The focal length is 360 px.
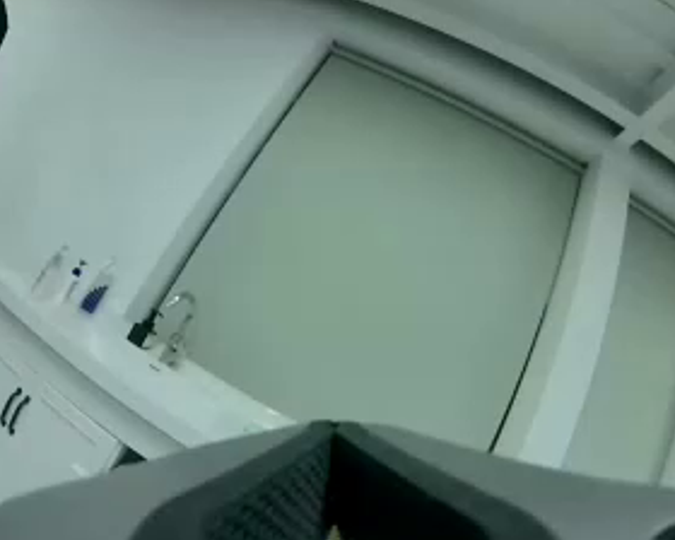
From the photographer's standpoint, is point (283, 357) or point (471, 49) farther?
point (471, 49)

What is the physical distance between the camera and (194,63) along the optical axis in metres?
1.54

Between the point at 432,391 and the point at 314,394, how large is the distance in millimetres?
478

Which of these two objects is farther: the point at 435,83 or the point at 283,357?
the point at 435,83

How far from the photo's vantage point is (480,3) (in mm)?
1453

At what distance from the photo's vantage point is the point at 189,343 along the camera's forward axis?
4.634 ft

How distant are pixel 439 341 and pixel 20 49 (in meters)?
2.83

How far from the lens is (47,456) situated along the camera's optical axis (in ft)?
2.32

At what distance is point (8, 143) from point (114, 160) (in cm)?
69.5

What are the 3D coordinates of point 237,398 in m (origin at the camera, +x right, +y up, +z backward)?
(-0.335, -0.438, -1.178)

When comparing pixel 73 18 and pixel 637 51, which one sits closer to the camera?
pixel 637 51

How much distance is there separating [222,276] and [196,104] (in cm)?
78.2

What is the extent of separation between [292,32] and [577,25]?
1391 mm

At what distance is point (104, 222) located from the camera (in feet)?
4.34

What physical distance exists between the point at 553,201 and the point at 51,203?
2361 mm

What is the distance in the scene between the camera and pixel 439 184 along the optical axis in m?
1.64

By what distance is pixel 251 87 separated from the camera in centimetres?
151.5

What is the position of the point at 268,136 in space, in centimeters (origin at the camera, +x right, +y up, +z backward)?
(-32.8, 63.6, -164.5)

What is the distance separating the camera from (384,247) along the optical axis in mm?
1551

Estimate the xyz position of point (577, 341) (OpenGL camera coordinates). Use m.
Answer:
(0.975, -0.301, -1.324)

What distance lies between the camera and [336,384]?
4.652 ft
